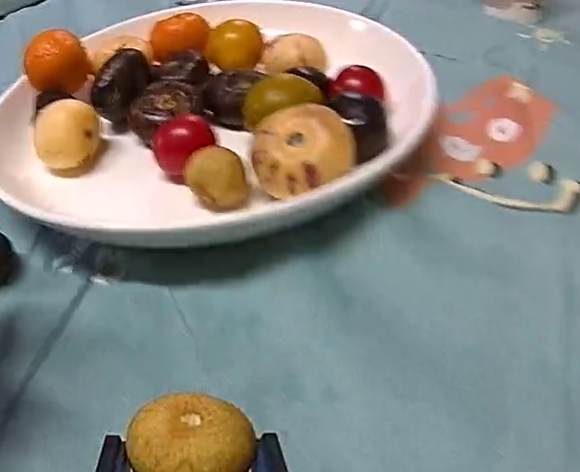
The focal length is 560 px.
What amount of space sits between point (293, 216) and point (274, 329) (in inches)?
1.74

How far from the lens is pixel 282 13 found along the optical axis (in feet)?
1.232

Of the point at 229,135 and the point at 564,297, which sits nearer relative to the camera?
the point at 564,297

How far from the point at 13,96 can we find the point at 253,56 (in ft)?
0.501

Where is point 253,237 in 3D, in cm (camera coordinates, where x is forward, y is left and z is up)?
(24.1, 1.6, -0.1)

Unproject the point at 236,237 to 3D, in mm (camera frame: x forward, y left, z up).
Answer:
(219, 21, -1)

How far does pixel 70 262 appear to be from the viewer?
243 millimetres

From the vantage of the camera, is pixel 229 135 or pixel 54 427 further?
pixel 229 135

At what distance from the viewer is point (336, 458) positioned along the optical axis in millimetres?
166

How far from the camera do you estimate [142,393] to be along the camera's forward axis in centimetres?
18.8

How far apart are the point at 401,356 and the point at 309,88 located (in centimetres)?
13.8

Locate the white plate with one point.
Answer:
[111,214]

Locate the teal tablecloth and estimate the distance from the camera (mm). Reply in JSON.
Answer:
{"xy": [517, 354], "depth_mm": 190}

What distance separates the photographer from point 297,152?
0.757ft

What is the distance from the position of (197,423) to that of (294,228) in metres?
0.143

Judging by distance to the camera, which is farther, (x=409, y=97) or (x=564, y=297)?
(x=409, y=97)

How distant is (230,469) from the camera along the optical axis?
0.339 ft

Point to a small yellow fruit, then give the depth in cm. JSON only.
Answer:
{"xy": [189, 461], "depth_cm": 10.0}

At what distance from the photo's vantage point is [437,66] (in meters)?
0.362

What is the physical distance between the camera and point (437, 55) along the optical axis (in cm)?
37.5
